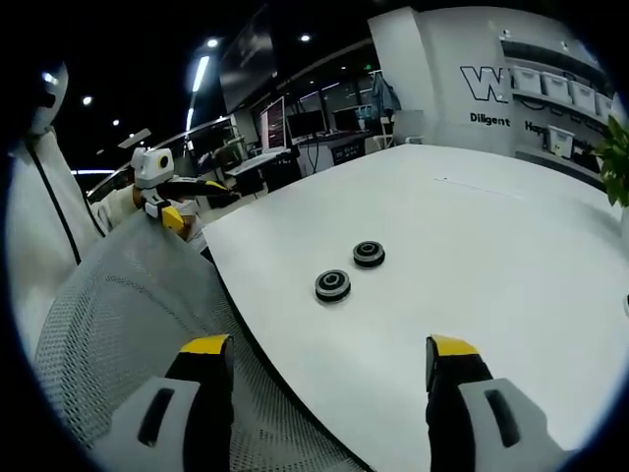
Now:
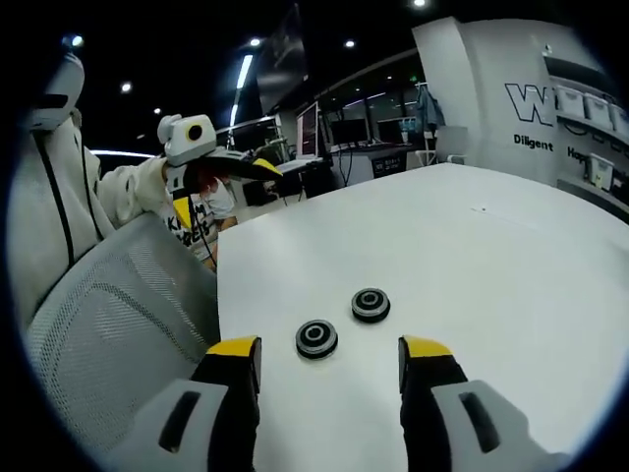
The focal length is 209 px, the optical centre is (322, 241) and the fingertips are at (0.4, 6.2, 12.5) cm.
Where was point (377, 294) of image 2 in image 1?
[373, 244]
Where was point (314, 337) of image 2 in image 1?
[332, 282]
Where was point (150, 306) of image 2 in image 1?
[157, 292]
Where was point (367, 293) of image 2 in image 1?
[365, 244]
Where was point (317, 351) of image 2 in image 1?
[336, 293]
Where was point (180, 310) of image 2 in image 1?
[184, 292]
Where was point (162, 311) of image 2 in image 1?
[168, 295]
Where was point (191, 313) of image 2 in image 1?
[196, 294]
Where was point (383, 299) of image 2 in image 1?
[379, 247]
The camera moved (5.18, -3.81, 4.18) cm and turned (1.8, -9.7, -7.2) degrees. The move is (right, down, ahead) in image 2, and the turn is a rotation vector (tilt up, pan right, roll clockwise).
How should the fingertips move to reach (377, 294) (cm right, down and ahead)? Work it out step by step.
Same point in image 1: (373, 244)
Lens distortion: too large to triangulate
Depth ≈ 22.8 cm
Right of the camera ≈ 6.4 cm
Down from the camera ≈ 6.0 cm
From the fingertips = (right, down, depth) - fingertips = (6.4, 6.0, 22.8) - (0.4, 6.2, 12.5) = (6.0, -0.2, 10.3) cm
If I closed now, would that point be between the fingertips? no
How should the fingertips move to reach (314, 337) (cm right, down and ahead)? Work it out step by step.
Same point in image 1: (332, 282)
Lens distortion: small
Corrected for the turn = (332, 282) rotated by (-1.8, 9.7, 7.2) degrees = (362, 293)
Shift in x = 362 - 314 = 48 px
Pixels from centre = 362 - 322 = 40 px
Depth = (focal length · move right - pixels from centre · move ahead) / shift = (209 · 5.18 - 40 · 4.18) / 48 = (1082.62 - 167.2) / 48 = 915.42 / 48 = 19.1 cm
Right of the camera ≈ -0.7 cm
Down from the camera ≈ 9.4 cm
From the fingertips = (right, down, depth) - fingertips = (-0.7, 9.4, 19.1) - (0.4, 6.2, 12.5) = (-1.1, 3.2, 6.6) cm
If I closed now, would that point be between the fingertips? no
